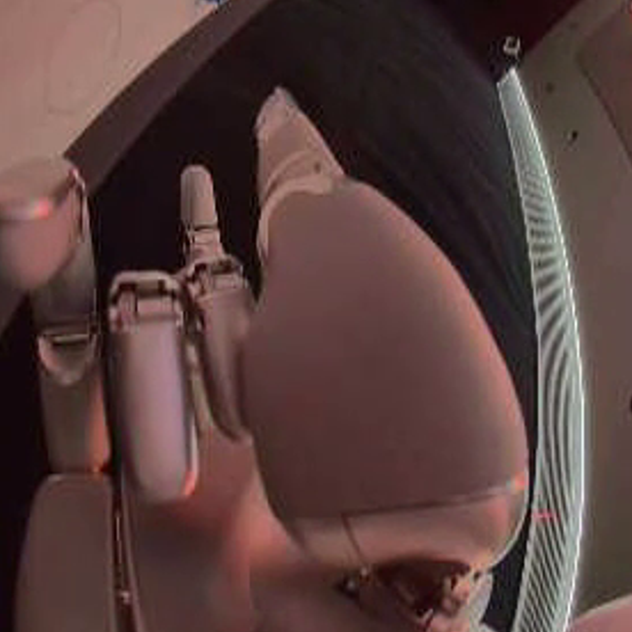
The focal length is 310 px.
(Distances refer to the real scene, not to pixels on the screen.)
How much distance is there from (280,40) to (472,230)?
37.97 inches

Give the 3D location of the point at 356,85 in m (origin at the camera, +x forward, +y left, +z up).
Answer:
(1.024, -0.169, 0.686)

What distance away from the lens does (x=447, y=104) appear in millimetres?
1404

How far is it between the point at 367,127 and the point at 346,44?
0.386 m

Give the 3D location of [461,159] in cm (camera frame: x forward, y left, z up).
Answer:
(130.1, -70.7, 56.3)

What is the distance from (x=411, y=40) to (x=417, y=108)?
1.871 ft

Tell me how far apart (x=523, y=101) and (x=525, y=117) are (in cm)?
17.5

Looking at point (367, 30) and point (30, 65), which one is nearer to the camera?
point (30, 65)

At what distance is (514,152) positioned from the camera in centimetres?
175.3

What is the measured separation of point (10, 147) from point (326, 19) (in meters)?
1.366

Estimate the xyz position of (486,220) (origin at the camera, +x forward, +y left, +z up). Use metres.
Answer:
(1.268, -0.785, 0.313)

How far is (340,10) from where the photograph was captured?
114.4cm

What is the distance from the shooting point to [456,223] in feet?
3.708

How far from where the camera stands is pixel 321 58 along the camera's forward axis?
96.7cm

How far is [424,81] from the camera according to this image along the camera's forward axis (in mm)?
1340

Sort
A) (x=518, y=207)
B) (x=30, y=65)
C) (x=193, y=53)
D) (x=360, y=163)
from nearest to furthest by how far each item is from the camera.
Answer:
(x=30, y=65) → (x=193, y=53) → (x=360, y=163) → (x=518, y=207)

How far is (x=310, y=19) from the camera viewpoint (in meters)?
1.003

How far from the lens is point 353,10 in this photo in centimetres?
120.8

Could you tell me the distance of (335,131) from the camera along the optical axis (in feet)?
2.967

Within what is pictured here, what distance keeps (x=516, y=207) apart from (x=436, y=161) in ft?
2.415

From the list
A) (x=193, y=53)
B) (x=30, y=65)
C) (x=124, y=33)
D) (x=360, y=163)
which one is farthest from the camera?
(x=360, y=163)

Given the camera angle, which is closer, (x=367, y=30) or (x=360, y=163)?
(x=360, y=163)

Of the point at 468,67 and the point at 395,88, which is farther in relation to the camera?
the point at 468,67
